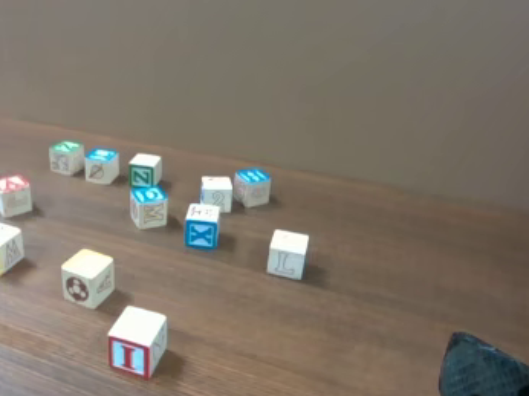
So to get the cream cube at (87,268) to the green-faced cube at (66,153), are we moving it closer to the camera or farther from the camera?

Farther.

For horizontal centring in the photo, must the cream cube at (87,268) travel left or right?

Right.

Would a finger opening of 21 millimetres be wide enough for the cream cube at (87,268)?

No.

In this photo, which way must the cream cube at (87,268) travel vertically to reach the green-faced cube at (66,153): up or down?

Up.

